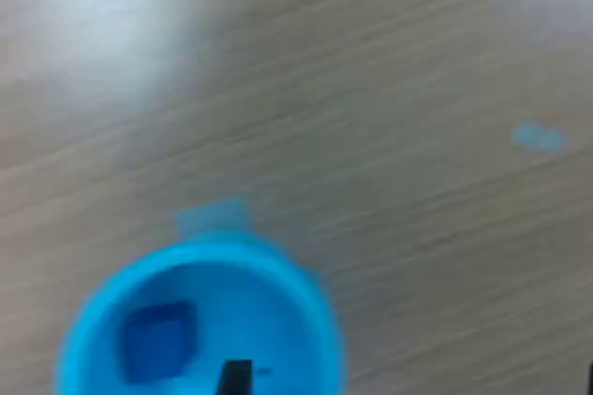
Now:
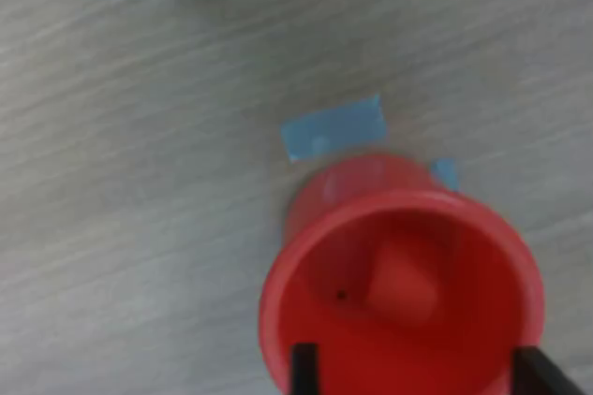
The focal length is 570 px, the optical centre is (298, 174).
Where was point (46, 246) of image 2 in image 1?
out of view
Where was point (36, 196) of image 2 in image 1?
out of view
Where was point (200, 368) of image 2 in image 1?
out of view
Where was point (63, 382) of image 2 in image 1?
out of view
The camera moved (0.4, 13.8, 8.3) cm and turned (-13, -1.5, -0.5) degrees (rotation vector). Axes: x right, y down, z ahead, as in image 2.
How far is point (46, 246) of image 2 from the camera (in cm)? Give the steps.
Match in image 1: out of view, so can't triangulate
Depth ≈ 25.9 cm
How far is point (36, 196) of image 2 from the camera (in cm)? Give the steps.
Match in image 1: out of view, so can't triangulate
Depth ≈ 25.1 cm
